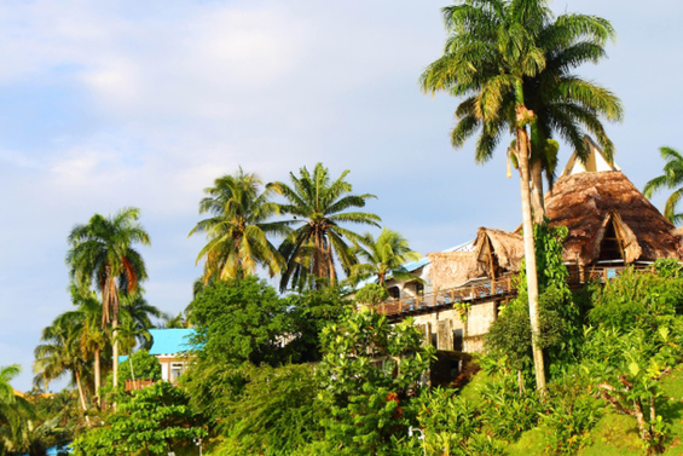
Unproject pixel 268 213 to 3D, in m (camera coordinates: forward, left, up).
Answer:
(56.33, 4.69, 0.93)

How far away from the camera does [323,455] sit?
133 feet

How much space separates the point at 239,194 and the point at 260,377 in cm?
1526

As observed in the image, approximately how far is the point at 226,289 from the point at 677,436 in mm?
25643

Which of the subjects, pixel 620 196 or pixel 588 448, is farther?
pixel 620 196

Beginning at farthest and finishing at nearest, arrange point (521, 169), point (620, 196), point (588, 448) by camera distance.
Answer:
point (620, 196) > point (521, 169) > point (588, 448)

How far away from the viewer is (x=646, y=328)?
40.6 meters

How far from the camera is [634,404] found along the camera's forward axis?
33790mm

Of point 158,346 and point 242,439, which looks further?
point 158,346

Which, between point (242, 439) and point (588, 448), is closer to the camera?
point (588, 448)

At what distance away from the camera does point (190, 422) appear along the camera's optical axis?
5013 centimetres

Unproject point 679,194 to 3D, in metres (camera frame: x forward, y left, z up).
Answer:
(64.86, -24.80, 2.48)

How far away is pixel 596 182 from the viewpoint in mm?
55028

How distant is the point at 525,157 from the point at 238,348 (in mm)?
18512

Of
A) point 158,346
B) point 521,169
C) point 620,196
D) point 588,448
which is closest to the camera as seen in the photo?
point 588,448

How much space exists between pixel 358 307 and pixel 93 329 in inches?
1065

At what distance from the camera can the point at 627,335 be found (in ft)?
128

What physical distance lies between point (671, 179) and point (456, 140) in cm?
2548

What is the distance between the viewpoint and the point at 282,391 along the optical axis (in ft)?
142

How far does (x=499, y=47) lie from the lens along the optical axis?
4160cm

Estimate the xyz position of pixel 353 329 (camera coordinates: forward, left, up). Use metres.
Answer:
(41.12, -0.56, -4.78)

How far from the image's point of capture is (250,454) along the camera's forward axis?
44995mm

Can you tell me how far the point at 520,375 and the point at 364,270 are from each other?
61.8 feet
